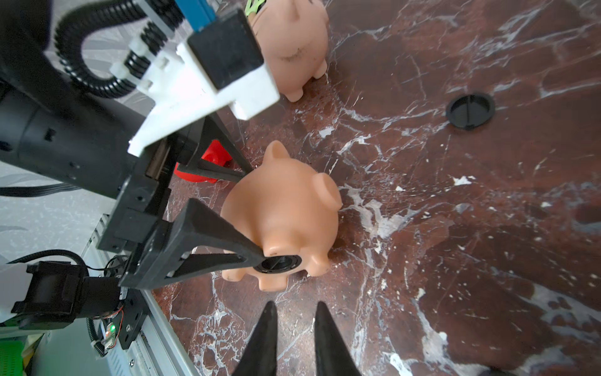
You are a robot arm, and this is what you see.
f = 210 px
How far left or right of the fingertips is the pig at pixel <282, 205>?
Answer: 0.4 in left
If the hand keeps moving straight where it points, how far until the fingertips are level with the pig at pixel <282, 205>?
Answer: 3.4 in
